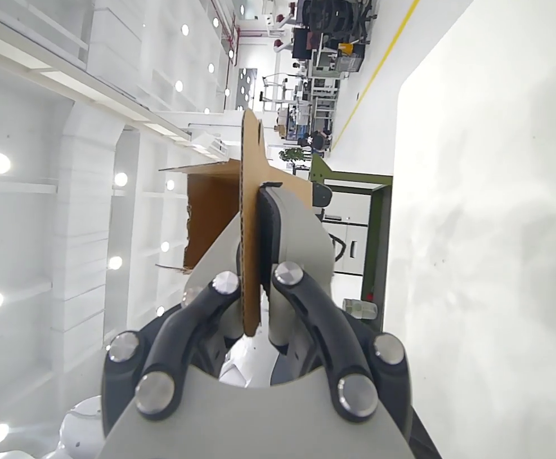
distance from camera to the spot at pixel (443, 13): 156 cm.
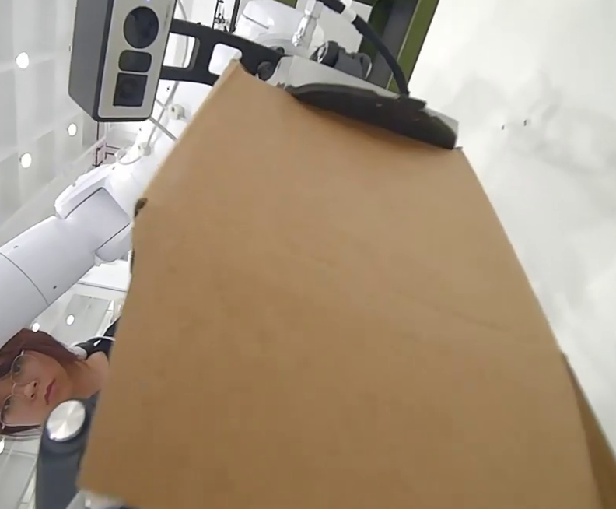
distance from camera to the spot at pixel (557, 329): 25 cm.
